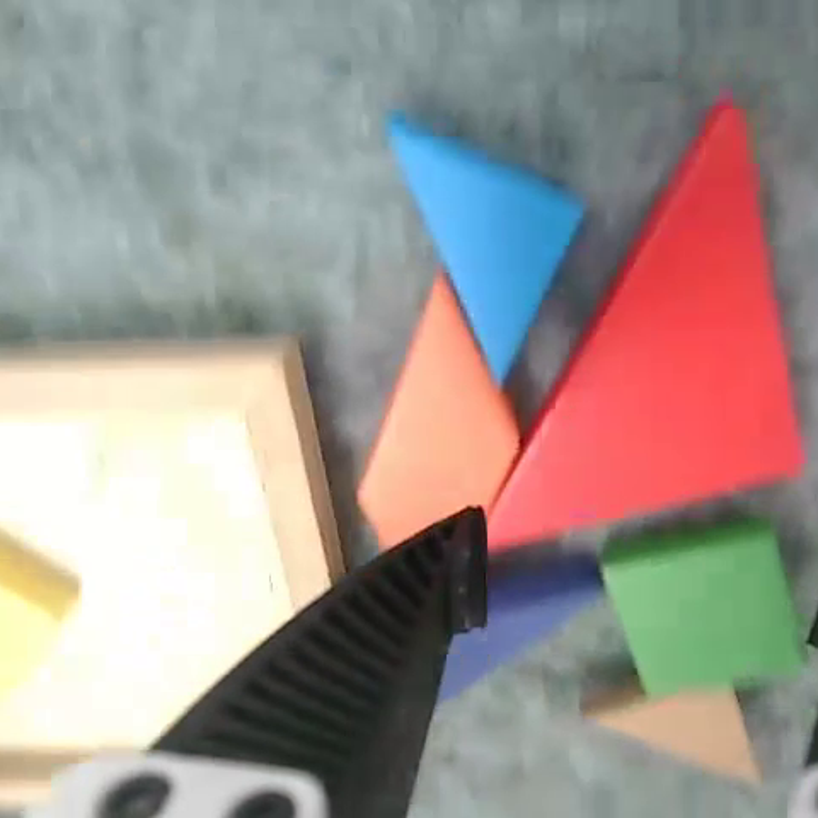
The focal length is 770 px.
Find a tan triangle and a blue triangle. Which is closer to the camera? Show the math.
Tan triangle: pixel (685, 725), depth ≈ 17.9 cm
Blue triangle: pixel (489, 230), depth ≈ 12.7 cm
Comparison: 12.7 < 17.9
Closer: blue triangle
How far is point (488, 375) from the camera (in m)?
0.142
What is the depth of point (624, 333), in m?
0.135
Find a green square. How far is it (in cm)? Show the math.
Pixel: (706, 604)
Edges: (622, 626), (789, 587)
Apparent size = √((789 - 622)² + (626 - 587)²) = 171 px
Actual size ≈ 3.5 cm
Depth = focal length × actual size / apparent size = 770 × 3.5 / 171 = 15.8 cm
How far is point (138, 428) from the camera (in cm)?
15.0
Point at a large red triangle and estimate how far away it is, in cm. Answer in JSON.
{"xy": [668, 365], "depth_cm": 13.7}
